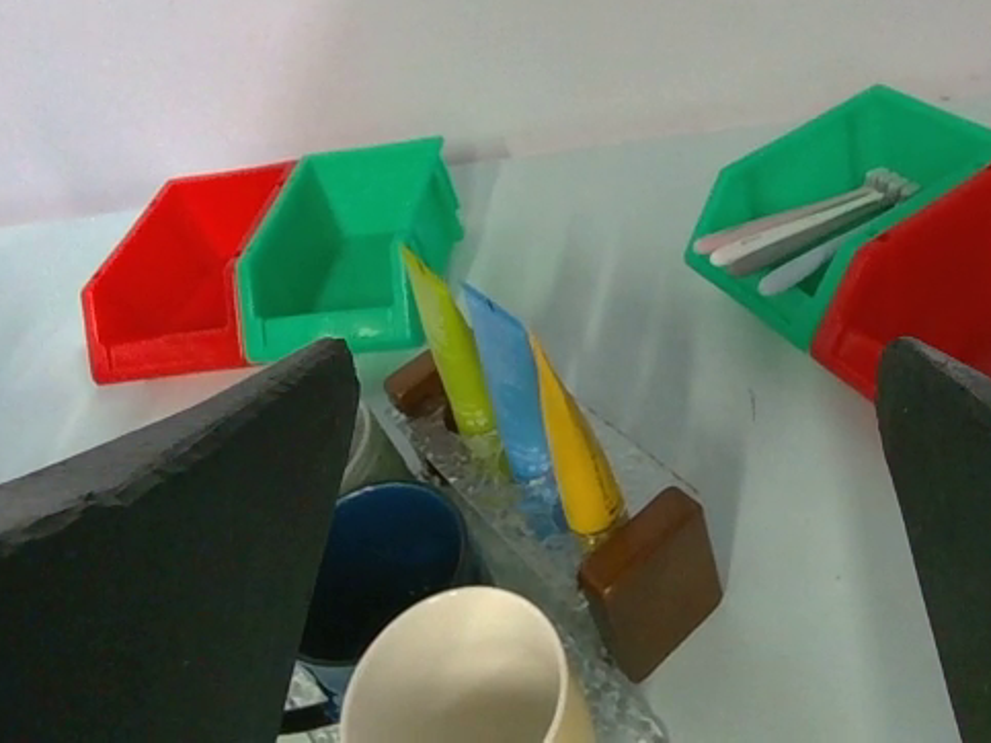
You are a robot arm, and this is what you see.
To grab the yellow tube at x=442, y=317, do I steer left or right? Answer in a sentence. The yellow tube at x=442, y=317 lies to the gripper's left.
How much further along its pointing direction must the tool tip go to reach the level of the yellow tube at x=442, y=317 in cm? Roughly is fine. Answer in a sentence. Depth-wise, along the approach, the yellow tube at x=442, y=317 lies in front of the fingers by 15 centimeters.
